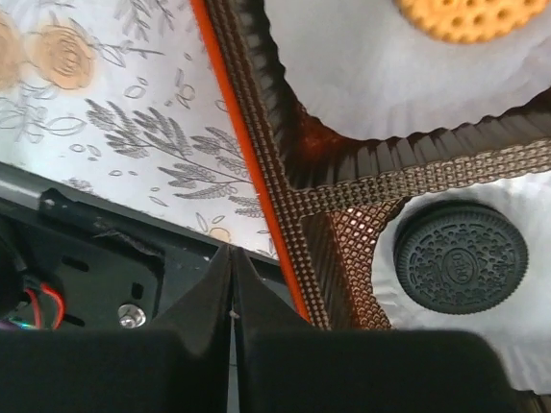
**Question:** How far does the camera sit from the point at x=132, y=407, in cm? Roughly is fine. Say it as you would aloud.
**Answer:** Three centimetres

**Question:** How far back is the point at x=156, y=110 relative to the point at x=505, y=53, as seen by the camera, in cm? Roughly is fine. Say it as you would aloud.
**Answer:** Three centimetres

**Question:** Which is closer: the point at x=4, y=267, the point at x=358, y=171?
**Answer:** The point at x=358, y=171

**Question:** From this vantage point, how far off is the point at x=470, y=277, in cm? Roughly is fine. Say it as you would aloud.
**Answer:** Seventeen centimetres

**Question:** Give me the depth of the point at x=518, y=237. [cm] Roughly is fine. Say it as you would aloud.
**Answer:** Seventeen centimetres

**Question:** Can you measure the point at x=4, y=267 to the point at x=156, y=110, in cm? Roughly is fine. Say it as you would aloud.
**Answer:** Eleven centimetres

